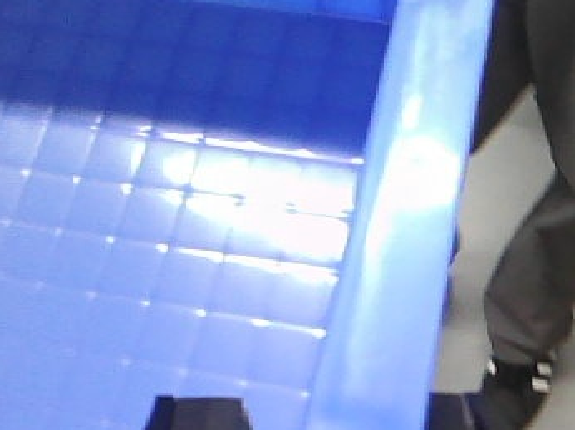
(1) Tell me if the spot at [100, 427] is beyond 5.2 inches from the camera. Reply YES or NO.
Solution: YES
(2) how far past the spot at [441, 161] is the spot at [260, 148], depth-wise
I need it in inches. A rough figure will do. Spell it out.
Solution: seven inches
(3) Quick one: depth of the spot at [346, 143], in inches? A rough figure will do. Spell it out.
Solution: twelve inches
